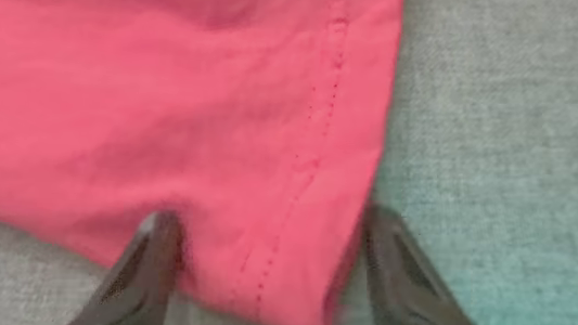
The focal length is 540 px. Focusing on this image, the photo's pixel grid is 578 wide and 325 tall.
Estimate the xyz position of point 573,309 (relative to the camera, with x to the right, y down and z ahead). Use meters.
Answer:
(0.048, 0.025, 0.090)

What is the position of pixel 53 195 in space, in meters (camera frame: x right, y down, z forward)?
(-0.048, 0.007, 0.107)

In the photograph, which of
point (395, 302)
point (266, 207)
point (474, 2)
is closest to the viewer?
point (395, 302)

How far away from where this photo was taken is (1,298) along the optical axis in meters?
0.102

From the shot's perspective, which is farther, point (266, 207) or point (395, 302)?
point (266, 207)

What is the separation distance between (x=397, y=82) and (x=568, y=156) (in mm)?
36

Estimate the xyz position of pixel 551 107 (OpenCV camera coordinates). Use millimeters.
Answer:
(53, -11, 110)

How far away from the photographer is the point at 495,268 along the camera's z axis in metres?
0.095

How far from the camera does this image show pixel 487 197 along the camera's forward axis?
0.101m

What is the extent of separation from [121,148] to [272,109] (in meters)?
0.033

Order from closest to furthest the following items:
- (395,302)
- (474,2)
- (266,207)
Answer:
(395,302)
(266,207)
(474,2)

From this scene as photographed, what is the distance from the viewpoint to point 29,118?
0.384ft

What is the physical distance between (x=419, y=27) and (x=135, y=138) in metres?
0.068

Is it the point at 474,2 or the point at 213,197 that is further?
the point at 474,2

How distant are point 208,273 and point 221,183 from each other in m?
0.019

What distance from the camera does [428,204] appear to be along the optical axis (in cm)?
10.2

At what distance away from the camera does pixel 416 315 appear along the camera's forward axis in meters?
0.080

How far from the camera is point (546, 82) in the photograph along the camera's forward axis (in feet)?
0.371

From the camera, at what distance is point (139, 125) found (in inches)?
4.40

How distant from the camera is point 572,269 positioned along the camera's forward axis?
0.093 metres

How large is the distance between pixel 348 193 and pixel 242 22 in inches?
1.99

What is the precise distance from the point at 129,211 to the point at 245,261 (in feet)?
0.087
